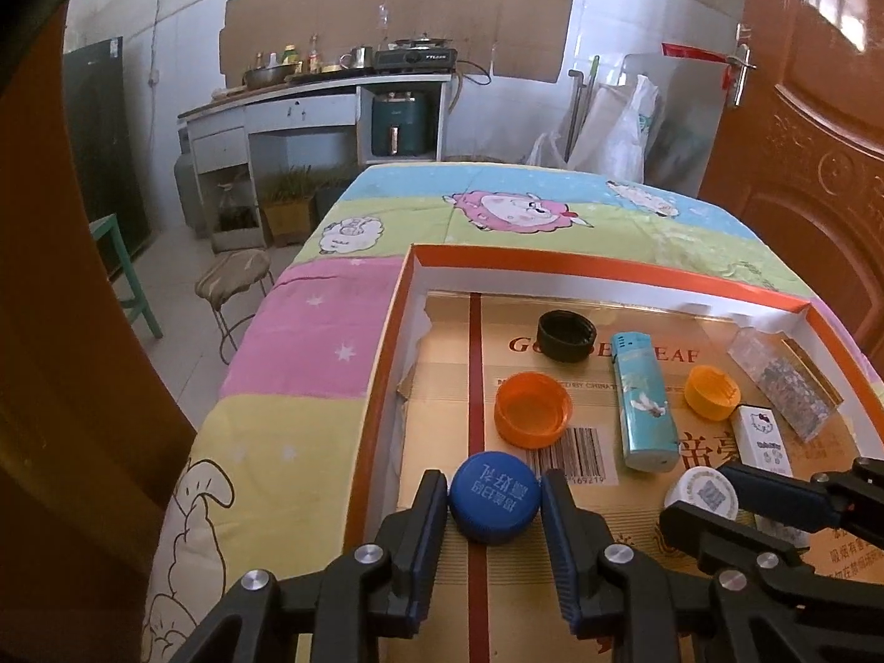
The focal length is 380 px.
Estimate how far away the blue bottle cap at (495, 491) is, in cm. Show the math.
Actual span: about 3.1 cm
Edge pixels: (495, 451), (495, 545)
Apparent span = 545 - 451 = 94 px
Depth = focal length * actual span / apparent span = 380 * 3.1 / 94 = 12.5 cm
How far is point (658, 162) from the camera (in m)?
1.276
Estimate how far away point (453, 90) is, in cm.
139.2
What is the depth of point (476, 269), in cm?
21.1
